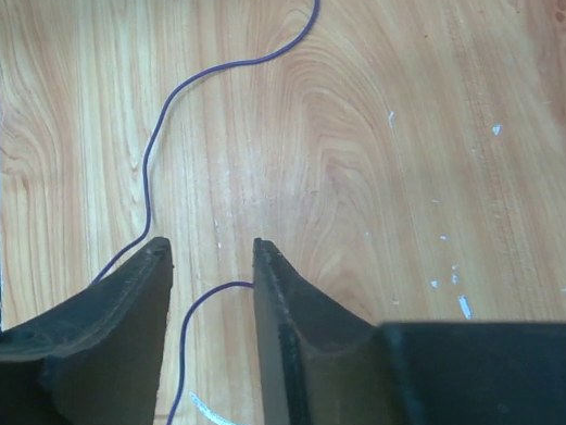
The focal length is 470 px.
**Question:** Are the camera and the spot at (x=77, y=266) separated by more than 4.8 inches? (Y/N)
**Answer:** Y.

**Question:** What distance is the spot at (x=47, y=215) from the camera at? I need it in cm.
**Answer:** 22.2

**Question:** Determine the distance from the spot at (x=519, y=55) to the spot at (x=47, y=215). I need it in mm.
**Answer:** 223

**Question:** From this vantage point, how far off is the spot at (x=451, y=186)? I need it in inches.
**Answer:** 7.6

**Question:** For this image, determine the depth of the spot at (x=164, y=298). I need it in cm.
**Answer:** 13.7

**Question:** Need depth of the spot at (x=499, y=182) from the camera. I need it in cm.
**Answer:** 18.9

